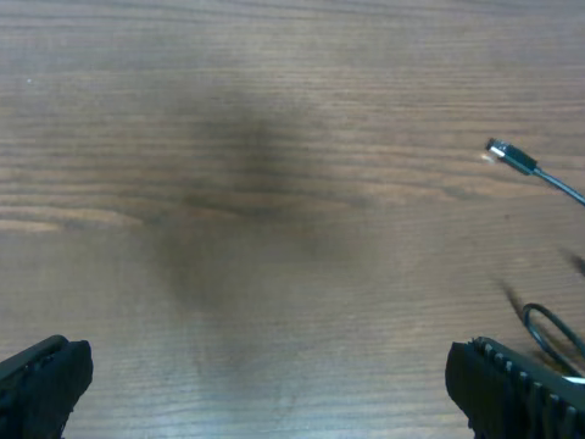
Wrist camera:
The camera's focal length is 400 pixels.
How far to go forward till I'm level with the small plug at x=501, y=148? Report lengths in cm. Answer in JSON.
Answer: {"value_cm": 25.4}
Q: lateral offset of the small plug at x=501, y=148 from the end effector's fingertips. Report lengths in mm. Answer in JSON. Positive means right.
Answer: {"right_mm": 193}
